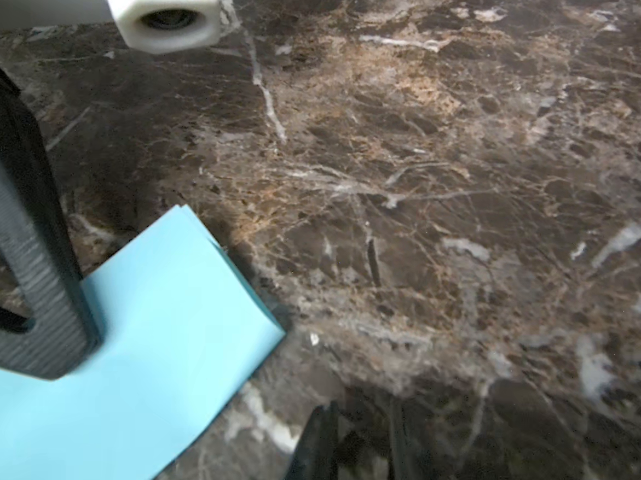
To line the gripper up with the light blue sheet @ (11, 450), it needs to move 9.0 cm left.
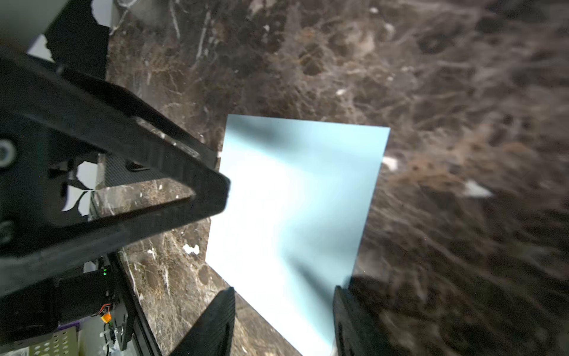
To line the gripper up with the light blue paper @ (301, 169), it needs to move 1.0 cm right.
